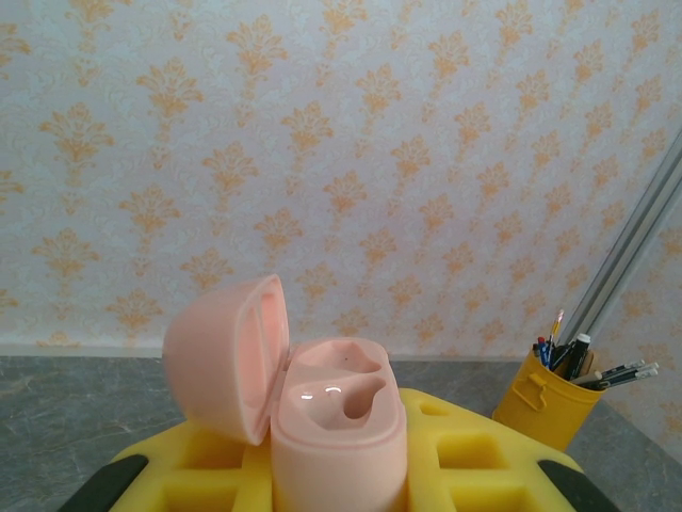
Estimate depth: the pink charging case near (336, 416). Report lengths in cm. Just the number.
6.9
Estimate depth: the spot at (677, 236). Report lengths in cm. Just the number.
68.8
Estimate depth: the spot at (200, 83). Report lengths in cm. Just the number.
40.7
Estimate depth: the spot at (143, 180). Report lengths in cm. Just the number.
42.5
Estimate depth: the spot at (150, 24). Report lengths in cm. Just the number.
37.2
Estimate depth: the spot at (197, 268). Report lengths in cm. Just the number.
48.8
